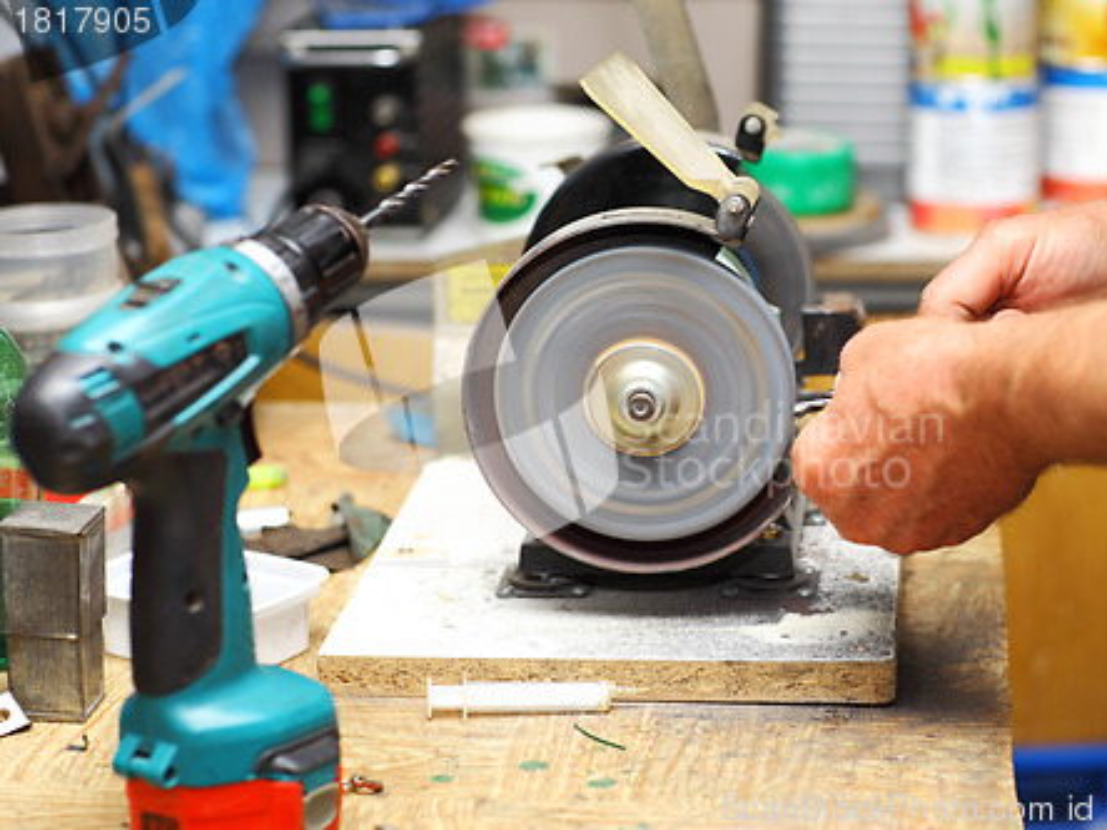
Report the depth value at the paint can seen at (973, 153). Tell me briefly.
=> 2.21 metres, roughly.
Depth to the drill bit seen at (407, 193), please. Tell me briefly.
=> Somewhere near 1.21 metres.
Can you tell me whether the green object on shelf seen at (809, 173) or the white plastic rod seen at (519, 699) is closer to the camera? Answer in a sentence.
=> It looks like the white plastic rod is nearer.
